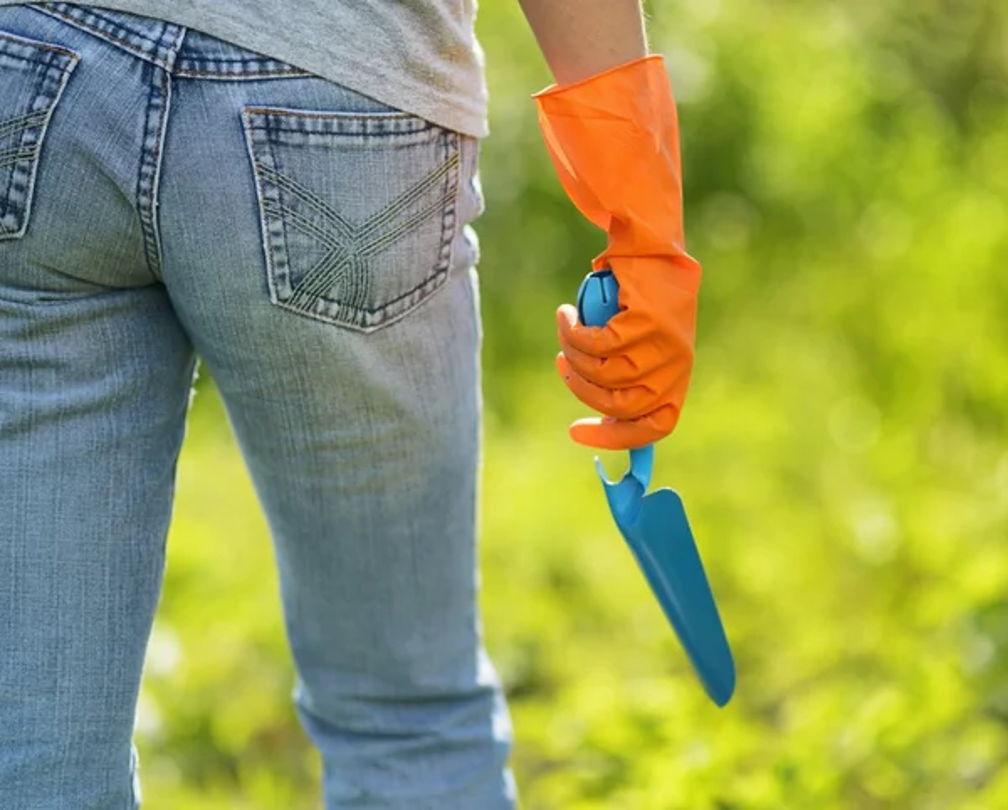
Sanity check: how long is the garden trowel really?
0.31 m
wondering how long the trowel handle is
0.15 m
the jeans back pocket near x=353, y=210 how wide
0.14 m
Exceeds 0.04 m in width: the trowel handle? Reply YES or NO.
NO
